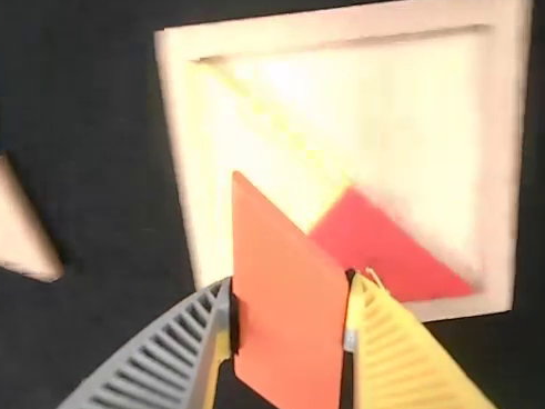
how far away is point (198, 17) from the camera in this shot 17.1 centimetres.
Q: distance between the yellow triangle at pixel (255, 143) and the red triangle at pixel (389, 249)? 6.5 centimetres.
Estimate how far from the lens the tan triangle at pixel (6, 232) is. 19.0 centimetres.
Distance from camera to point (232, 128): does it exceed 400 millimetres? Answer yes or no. No.
